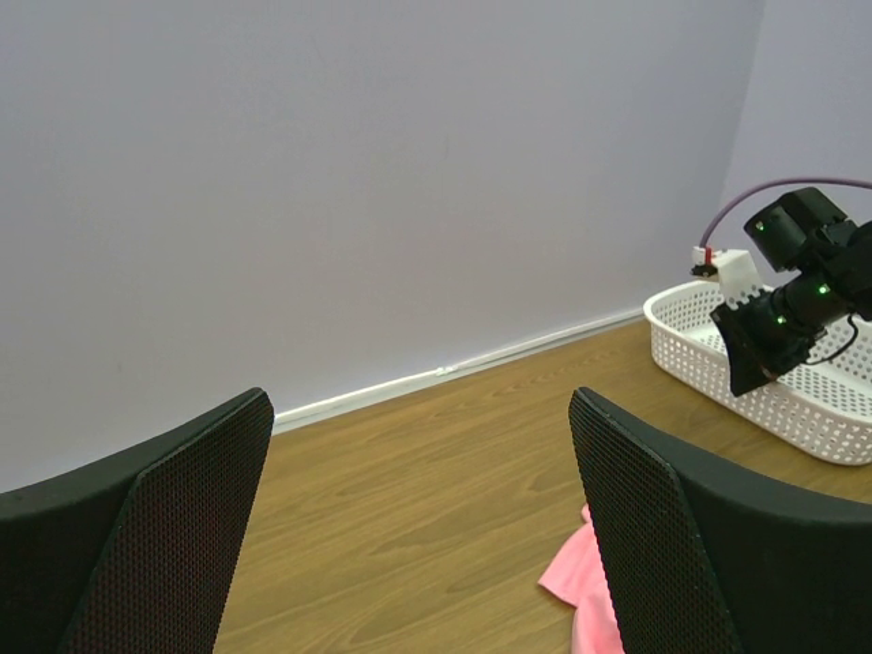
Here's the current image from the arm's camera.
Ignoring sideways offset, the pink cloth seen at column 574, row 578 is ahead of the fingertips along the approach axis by two inches.
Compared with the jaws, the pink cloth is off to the right.
